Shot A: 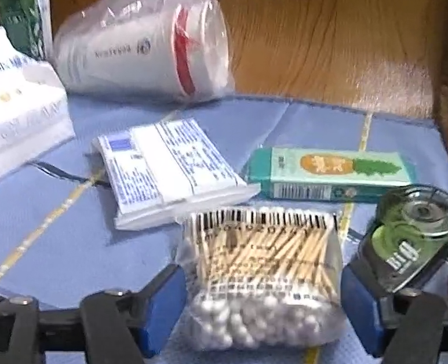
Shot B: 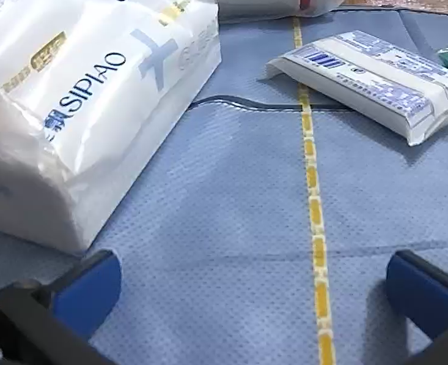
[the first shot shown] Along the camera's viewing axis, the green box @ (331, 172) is 23.9 cm out.
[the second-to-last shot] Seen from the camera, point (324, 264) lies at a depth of 16.6 cm.
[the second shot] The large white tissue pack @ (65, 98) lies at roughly 14.9 cm from the camera.
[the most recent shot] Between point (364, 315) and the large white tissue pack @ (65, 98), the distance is 12.3 cm.
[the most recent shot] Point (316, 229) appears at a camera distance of 16.4 cm.
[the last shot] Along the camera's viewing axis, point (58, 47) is 15.7 cm out.
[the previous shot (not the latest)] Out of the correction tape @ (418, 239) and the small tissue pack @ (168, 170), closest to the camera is the correction tape.
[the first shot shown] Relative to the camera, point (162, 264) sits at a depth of 19.7 cm.
